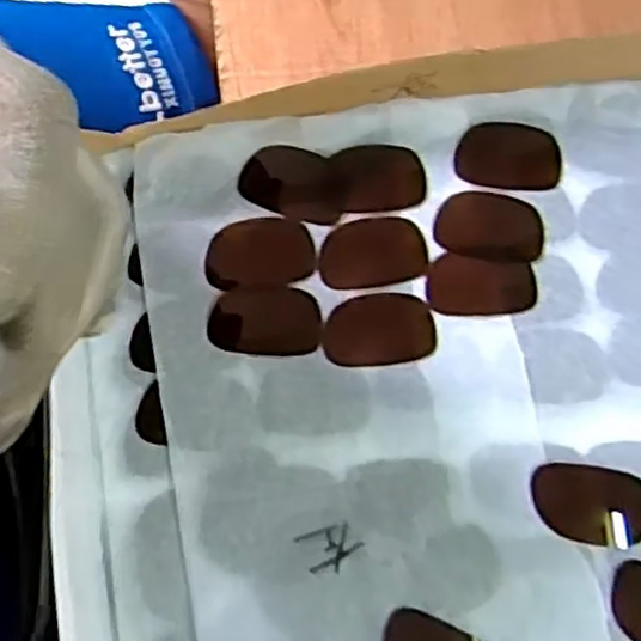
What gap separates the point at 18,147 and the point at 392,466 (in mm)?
288

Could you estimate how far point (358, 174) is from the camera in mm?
401

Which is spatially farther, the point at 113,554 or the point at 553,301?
the point at 553,301

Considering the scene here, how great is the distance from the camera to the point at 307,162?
1.299ft

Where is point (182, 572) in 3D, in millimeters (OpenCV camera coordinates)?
(-60, 104, 379)

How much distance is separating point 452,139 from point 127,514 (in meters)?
0.23

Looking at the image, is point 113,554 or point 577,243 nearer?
point 113,554

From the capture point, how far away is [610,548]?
0.41 meters

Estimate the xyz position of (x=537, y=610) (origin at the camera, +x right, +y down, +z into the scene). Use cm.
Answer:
(8.7, 11.7, 39.8)

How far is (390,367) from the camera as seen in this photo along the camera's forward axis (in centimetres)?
40.0

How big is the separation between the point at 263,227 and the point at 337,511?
12.7cm

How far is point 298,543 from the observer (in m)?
0.39

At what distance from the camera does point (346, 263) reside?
0.40 m

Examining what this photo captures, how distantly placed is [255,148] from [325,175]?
3.5cm

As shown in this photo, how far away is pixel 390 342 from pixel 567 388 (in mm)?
81

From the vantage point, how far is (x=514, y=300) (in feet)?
1.35

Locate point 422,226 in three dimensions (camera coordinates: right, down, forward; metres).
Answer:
(0.047, -0.045, 0.407)

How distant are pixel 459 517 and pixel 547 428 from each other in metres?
0.06

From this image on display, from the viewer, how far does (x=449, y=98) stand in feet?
1.31

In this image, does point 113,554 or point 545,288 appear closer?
point 113,554

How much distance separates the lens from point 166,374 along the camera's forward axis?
0.38 metres
